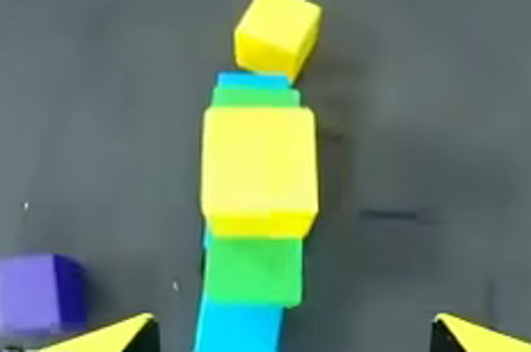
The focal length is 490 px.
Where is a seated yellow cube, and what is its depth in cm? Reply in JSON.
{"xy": [259, 149], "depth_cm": 12.7}
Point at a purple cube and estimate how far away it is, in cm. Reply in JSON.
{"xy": [40, 286], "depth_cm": 16.1}
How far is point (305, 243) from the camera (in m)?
0.208
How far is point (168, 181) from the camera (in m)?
0.212
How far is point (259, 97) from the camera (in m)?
0.165
